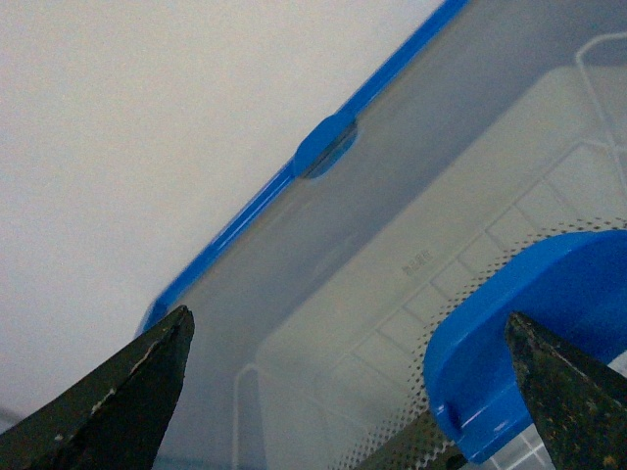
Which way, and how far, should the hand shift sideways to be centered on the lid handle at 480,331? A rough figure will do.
right by 33 millimeters
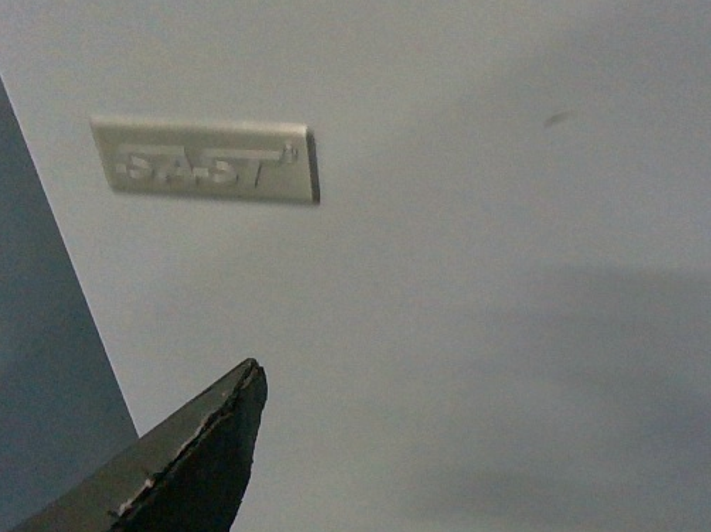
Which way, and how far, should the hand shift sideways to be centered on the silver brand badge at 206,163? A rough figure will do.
left by 96 millimeters
